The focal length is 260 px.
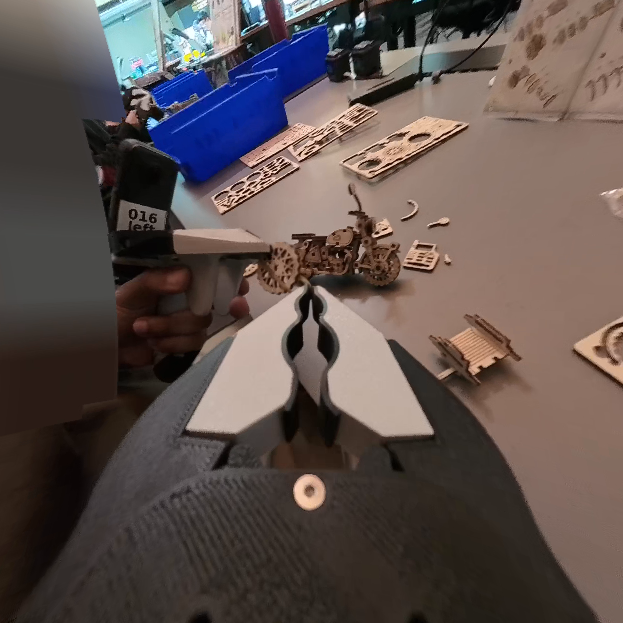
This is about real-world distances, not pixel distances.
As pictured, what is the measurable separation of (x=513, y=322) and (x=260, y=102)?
661 mm

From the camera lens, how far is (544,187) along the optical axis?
0.258 meters

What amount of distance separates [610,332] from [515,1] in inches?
83.83

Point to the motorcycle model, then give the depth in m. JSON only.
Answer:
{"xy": [350, 253], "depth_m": 0.243}

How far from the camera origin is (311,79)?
841 millimetres

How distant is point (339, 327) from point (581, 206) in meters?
0.280

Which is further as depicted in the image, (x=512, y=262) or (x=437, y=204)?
(x=437, y=204)

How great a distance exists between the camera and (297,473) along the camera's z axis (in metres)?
0.053

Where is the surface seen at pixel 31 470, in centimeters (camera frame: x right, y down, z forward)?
(-15.5, 8.8, 14.5)

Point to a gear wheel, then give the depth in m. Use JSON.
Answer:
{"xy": [280, 270], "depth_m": 0.159}

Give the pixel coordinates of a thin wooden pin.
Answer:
[306,282]

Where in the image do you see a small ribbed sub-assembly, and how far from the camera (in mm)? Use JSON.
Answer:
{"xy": [475, 347], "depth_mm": 176}

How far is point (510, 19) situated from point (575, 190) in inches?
78.85

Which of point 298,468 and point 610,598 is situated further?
point 298,468

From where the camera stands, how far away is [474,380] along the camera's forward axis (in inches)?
6.41

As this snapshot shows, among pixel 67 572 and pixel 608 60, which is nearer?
pixel 67 572

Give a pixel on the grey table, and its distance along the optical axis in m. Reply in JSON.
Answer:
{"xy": [505, 253], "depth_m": 0.228}

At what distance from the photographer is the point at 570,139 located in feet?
0.942

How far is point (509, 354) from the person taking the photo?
0.542 feet

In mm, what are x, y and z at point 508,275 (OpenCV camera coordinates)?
(161, -29, 214)

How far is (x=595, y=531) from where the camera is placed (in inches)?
4.79

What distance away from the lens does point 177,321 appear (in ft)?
0.680
